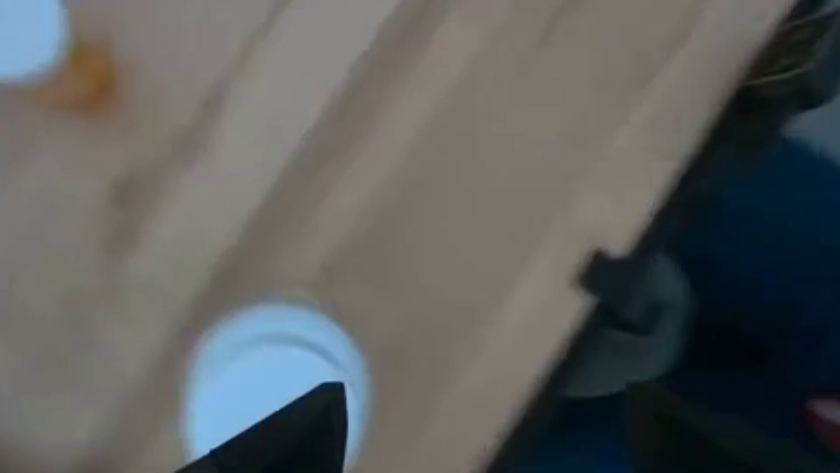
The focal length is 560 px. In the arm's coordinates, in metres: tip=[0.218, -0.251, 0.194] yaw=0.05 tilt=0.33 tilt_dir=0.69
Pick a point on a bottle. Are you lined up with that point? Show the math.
Bottle: pixel (2, 35)
Where the gripper would land: (358, 295)
Gap right in the picture ≈ -0.126 m
Gap up in the picture ≈ 0.100 m
Picture right, in the arm's axes = (cos(yaw), sin(yaw)) = (cos(0.05), sin(0.05)) = (0.999, 0.050)
Picture up, in the arm's axes = (-sin(yaw), cos(yaw)) = (-0.050, 0.999)
Move = gap right * picture right + gap up * picture up = -0.126 * (0.999, 0.050) + 0.100 * (-0.050, 0.999) = (-0.131, 0.094) m
New position = tip + move = (0.218, -0.251) + (-0.131, 0.094) = (0.087, -0.157) m
Distance to move = sqrt((-0.131)^2 + 0.094^2) = 0.161 m
Lined up (within 0.02 m)? 0.161 >= 0.02, so no
